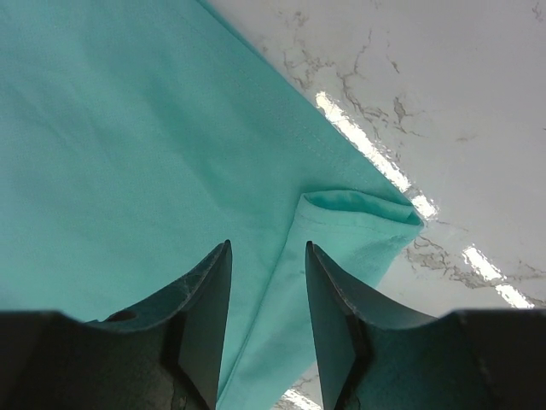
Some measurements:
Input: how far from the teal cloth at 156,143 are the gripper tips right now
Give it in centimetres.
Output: Around 9.4 cm to the teal cloth at 156,143.
